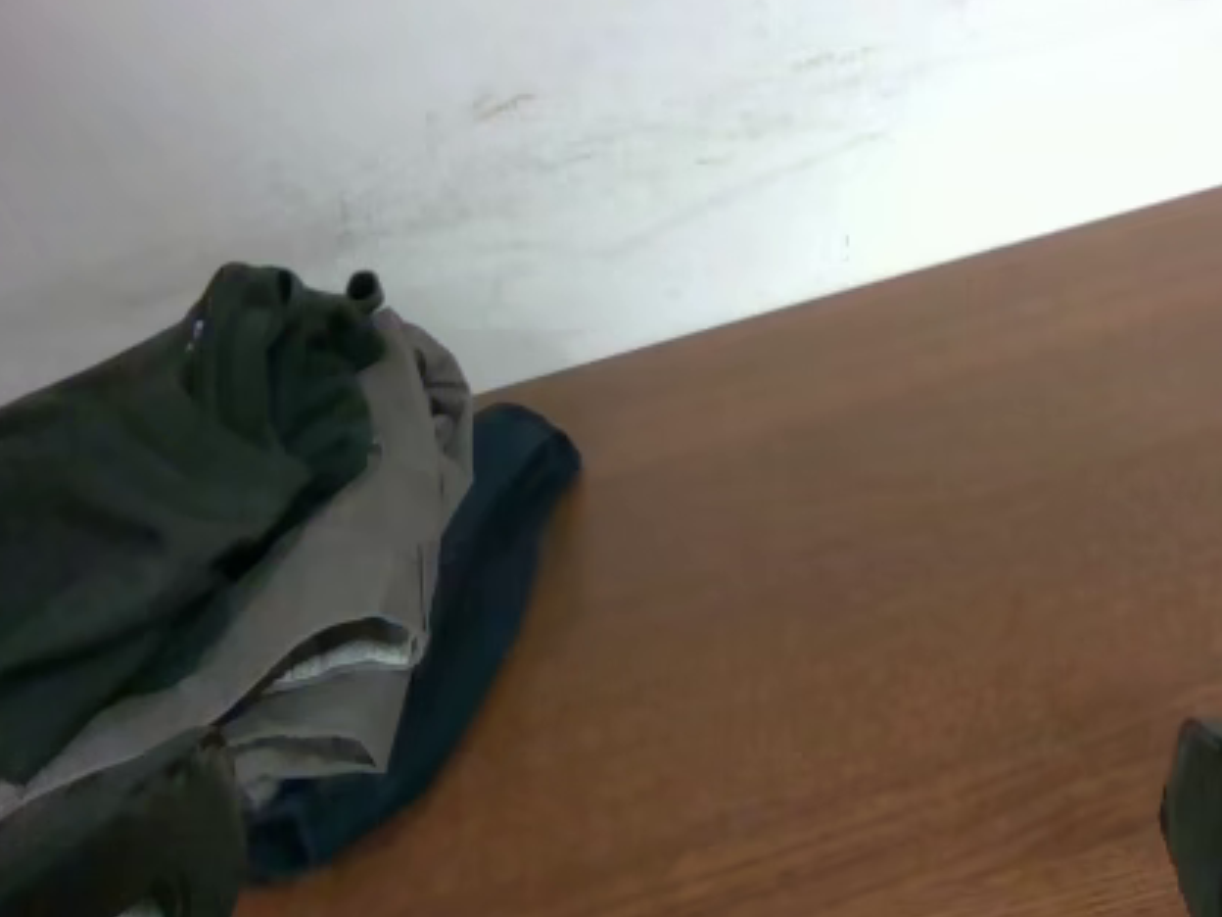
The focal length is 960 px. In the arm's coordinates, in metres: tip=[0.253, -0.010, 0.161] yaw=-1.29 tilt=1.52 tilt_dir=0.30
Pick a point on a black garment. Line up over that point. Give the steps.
Black garment: at (13, 606)
Where the gripper would land: below the picture
Gap right in the picture ≈ -0.245 m
Gap up in the picture ≈ 0.169 m
Picture right, in the arm's axes = (cos(yaw), sin(yaw)) = (cos(-1.29), sin(-1.29)) = (0.277, -0.961)
Picture up, in the arm's axes = (-sin(yaw), cos(yaw)) = (0.961, 0.277)
Move = gap right × picture right + gap up × picture up = -0.245 × (0.277, -0.961) + 0.169 × (0.961, 0.277) = (0.095, 0.282) m
New position = tip + move = (0.253, -0.010) + (0.095, 0.282) = (0.348, 0.272) m
Length of the move = √(0.095² + 0.282²) = 0.298 m
Already lined up (within 0.02 m)? 0.298 ≥ 0.02, so no
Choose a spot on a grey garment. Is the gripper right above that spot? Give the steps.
Grey garment: at (345, 577)
Where the gripper would land: below the picture
Gap right in the picture ≈ -0.146 m
Gap up in the picture ≈ 0.187 m
Picture right, in the arm's axes = (cos(yaw), sin(yaw)) = (cos(-1.29), sin(-1.29)) = (0.277, -0.961)
Picture up, in the arm's axes = (-sin(yaw), cos(yaw)) = (0.961, 0.277)
Move = gap right × picture right + gap up × picture up = -0.146 × (0.277, -0.961) + 0.187 × (0.961, 0.277) = (0.139, 0.192) m
New position = tip + move = (0.253, -0.010) + (0.139, 0.192) = (0.392, 0.182) m
Length of the move = √(0.139² + 0.192²) = 0.237 m
Lined up (within 0.02 m)? 0.237 ≥ 0.02, so no
